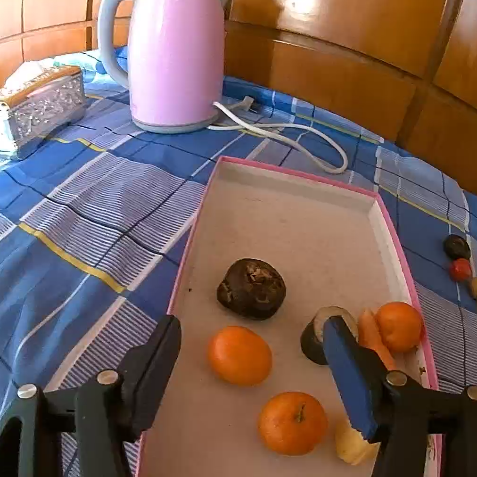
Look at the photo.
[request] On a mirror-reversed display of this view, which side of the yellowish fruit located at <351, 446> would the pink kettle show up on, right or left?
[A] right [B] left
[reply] A
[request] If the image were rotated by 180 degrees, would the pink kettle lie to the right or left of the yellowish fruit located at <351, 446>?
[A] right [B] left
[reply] A
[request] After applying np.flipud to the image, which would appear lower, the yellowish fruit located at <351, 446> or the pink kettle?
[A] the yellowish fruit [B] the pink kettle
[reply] B
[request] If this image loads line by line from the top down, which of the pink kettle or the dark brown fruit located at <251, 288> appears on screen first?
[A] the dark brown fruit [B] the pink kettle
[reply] B
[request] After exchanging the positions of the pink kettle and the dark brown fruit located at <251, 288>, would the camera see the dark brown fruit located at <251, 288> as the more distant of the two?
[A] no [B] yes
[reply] B
